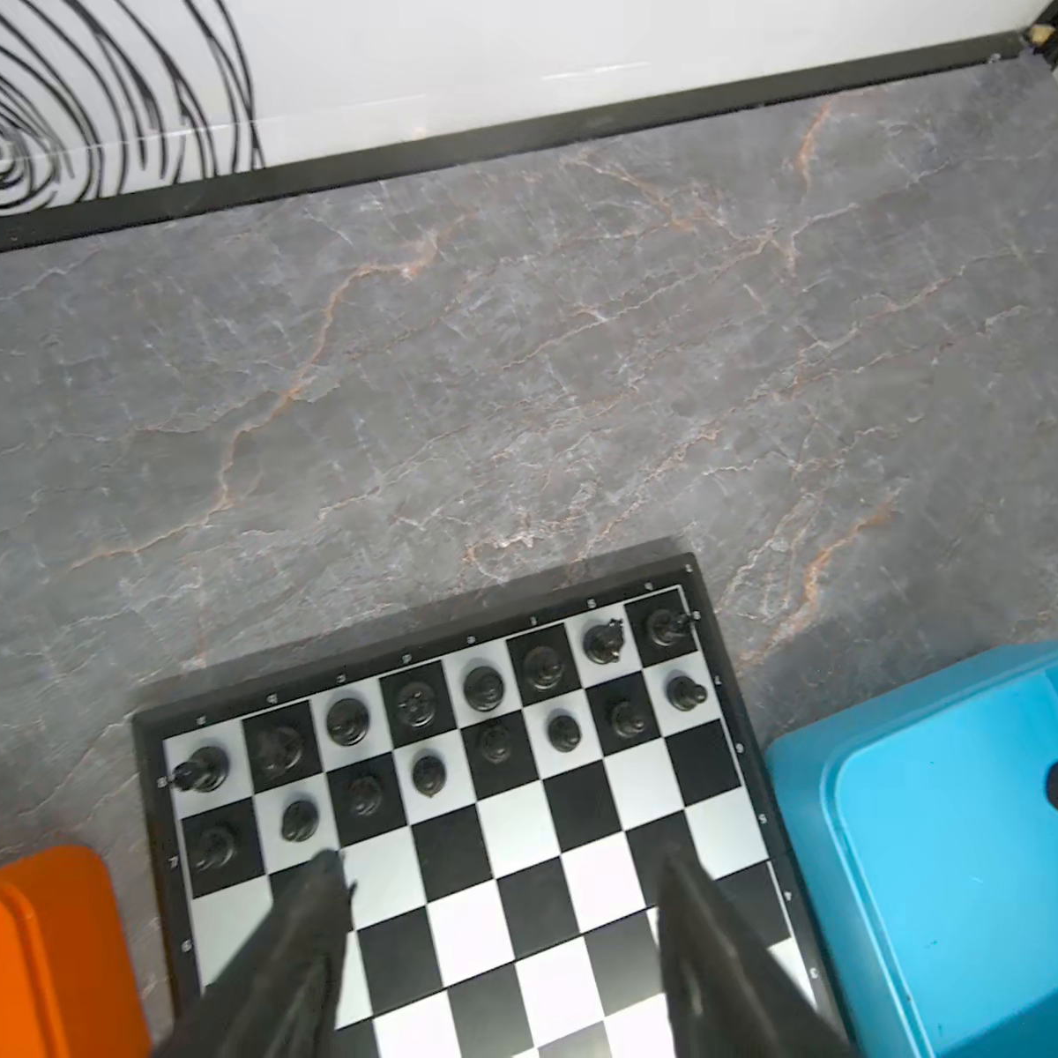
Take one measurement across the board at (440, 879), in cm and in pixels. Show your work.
Real size: about 27.8 cm
Endpoints: (168, 956), (769, 787)
Apparent size = sqrt((769 - 168)^2 + (956 - 787)^2) = 624 px
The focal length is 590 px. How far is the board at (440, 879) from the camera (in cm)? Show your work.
Distance from the camera = focal length * real size / apparent size = 590 * 27.8 / 624 = 26.3 cm
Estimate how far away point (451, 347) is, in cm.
34.2
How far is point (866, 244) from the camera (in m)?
0.39
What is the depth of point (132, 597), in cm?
29.4
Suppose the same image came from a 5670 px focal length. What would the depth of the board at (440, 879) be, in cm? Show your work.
Distance from the camera = focal length * real size / apparent size = 5670 * 27.8 / 624 = 252.6 cm
